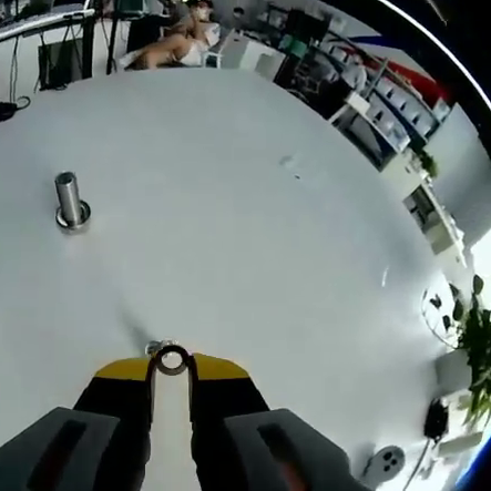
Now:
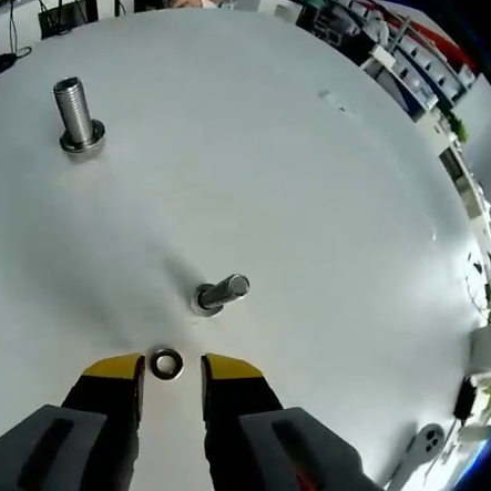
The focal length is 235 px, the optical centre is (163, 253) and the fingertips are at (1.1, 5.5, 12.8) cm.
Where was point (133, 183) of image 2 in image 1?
[111, 257]
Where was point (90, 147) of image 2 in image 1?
[79, 226]
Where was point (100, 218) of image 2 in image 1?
[85, 284]
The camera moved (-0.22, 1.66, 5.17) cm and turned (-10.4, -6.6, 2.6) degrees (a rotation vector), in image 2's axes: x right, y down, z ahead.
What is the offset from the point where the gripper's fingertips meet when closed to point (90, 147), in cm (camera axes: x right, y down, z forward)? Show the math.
Match in image 1: (79, 226)
Lens distortion: too large to triangulate
Estimated depth ≈ 14.7 cm
Right of the camera ≈ -5.1 cm
Down from the camera ≈ -7.3 cm
Offset = (right, down, depth) − fingertips = (-5.1, -7.3, 14.7) − (1.1, 5.5, 12.8) = (-6.2, -12.8, 1.9) cm
Is that point where the fingertips would close? no
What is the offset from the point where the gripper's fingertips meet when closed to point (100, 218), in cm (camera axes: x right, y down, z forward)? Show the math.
Match in image 1: (85, 284)
Lens distortion: too large to triangulate
Estimated depth ≈ 14.8 cm
Right of the camera = (x − centre x) × depth ÷ focal length = (100 − 163) × 14.8 ÷ 235 = -4.0 cm
Down from the camera = (y − centre y) × depth ÷ focal length = (218 − 253) × 14.8 ÷ 235 = -2.2 cm
Offset = (right, down, depth) − fingertips = (-4.0, -2.2, 14.8) − (1.1, 5.5, 12.8) = (-5.1, -7.7, 2.0) cm
Is that point where the fingertips would close? no
